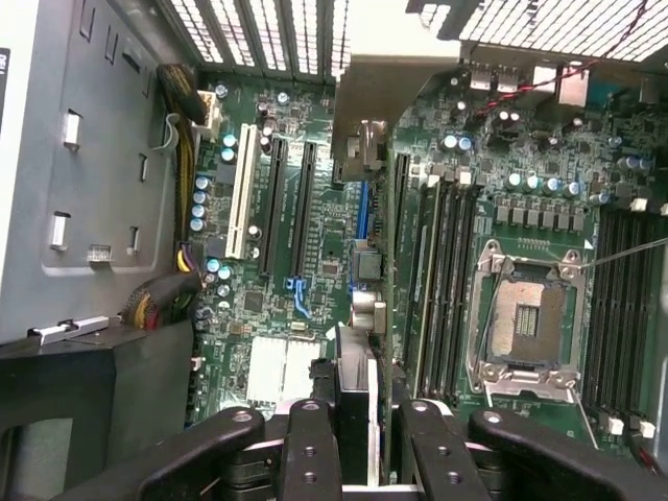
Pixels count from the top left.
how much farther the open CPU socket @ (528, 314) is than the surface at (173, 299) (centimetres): 6.2
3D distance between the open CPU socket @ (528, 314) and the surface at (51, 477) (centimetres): 26.7
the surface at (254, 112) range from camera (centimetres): 27.5
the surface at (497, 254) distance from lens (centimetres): 27.5
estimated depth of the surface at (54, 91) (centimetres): 14.1
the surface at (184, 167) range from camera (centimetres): 25.6
